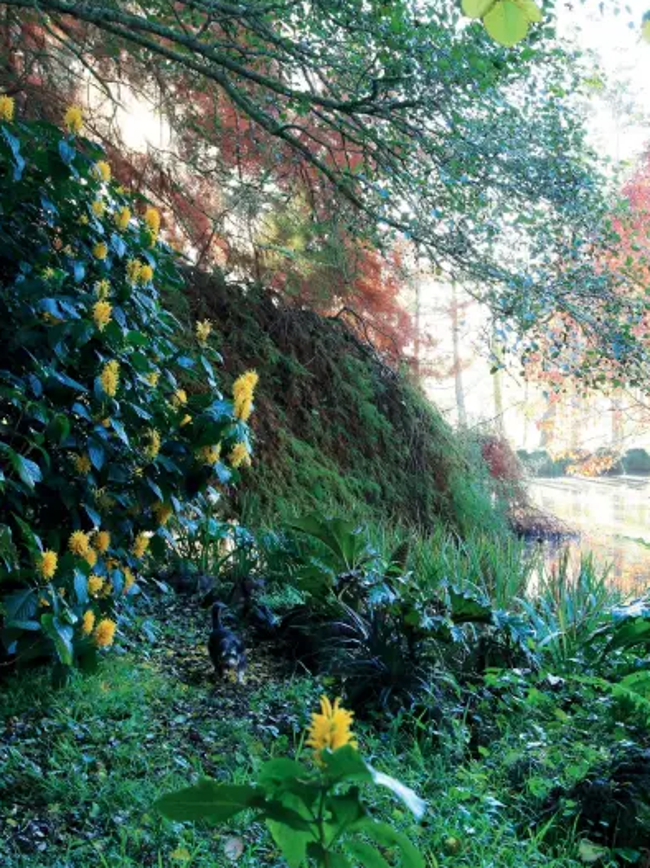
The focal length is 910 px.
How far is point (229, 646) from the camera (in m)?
2.846
